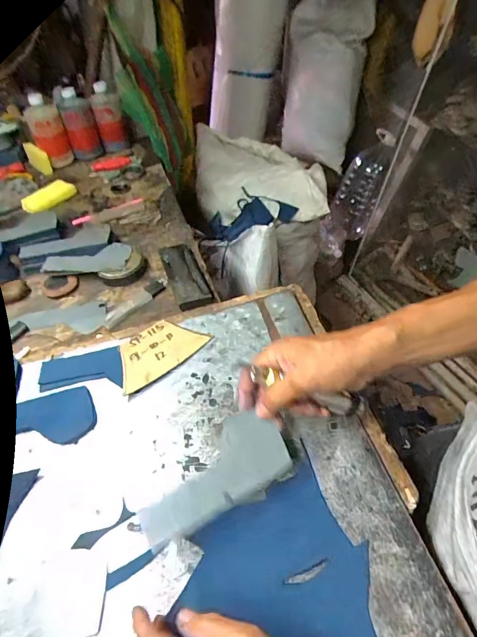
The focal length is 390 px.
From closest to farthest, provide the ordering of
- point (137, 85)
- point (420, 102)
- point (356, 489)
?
point (356, 489) < point (137, 85) < point (420, 102)

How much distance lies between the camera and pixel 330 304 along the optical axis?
171.5cm

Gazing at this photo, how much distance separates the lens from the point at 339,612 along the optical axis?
32.2 centimetres

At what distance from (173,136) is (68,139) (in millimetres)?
309

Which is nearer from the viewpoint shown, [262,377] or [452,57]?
[262,377]

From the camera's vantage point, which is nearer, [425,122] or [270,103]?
[425,122]

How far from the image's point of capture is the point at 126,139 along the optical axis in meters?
0.991

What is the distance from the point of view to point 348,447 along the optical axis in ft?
1.333

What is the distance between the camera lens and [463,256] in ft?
5.154

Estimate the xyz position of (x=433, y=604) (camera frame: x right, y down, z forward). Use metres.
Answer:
(0.158, 0.232, 0.319)

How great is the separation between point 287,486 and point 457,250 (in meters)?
1.503

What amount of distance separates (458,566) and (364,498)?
0.296 ft

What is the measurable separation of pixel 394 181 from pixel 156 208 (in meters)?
1.154

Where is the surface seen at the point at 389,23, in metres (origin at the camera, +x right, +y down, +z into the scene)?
(0.686, -1.337, 1.781)

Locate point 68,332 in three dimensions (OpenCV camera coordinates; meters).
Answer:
(-0.249, 0.021, 0.575)

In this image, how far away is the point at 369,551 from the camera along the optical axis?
1.143 feet

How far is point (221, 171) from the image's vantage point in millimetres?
1163

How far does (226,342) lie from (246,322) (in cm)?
3.9

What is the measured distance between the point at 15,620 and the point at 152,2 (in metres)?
1.283

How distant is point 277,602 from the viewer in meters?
0.328

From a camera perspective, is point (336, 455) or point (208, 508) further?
point (336, 455)

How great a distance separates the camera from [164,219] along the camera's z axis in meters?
0.794

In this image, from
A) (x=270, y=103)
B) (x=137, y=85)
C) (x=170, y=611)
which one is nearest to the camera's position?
(x=170, y=611)
